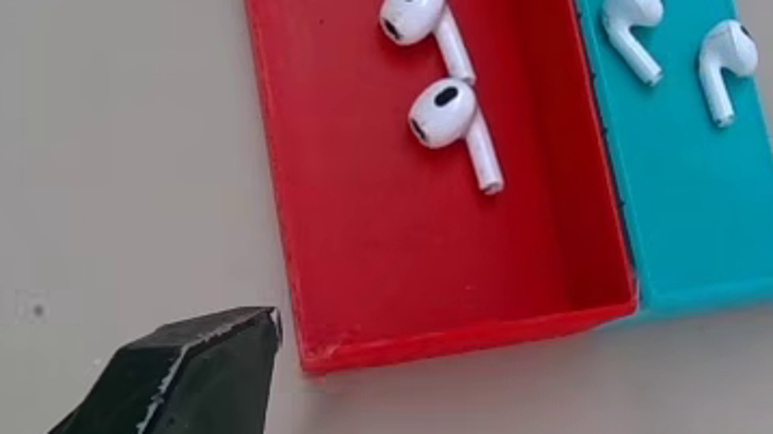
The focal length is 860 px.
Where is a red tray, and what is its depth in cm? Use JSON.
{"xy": [409, 266], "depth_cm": 20.4}
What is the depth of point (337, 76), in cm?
21.0
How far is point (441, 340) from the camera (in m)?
0.18
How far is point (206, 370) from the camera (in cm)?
7.6
